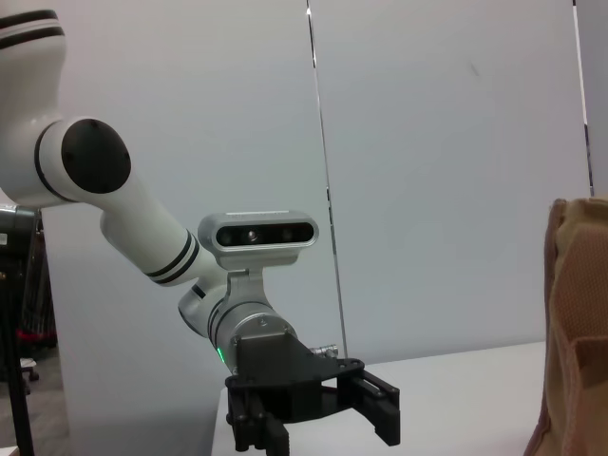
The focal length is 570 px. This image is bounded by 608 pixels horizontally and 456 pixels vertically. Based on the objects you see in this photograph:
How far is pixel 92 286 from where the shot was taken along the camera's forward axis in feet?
2.923

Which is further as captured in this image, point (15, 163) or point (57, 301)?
point (57, 301)

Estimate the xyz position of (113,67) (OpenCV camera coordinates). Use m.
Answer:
(-0.299, -0.245, 0.880)

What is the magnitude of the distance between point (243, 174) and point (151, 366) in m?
0.334

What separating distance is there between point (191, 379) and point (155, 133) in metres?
0.389

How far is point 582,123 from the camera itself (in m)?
0.933

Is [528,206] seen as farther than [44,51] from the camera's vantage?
Yes

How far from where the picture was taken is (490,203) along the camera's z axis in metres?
0.936

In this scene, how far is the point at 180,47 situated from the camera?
886 millimetres

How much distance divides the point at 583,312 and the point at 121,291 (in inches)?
28.21

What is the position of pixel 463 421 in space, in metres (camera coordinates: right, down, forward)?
(0.187, 0.235, 0.709)

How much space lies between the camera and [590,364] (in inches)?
13.11

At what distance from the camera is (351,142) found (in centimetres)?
91.4

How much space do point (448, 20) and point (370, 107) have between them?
180 millimetres

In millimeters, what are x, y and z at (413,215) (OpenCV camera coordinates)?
(167, -23, 930)

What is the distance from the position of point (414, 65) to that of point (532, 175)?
0.261 meters

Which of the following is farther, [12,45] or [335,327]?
[335,327]

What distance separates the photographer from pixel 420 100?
3.002 feet

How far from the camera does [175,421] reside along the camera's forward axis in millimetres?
914

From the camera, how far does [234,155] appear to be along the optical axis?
0.904 metres

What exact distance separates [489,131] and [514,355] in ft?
1.177
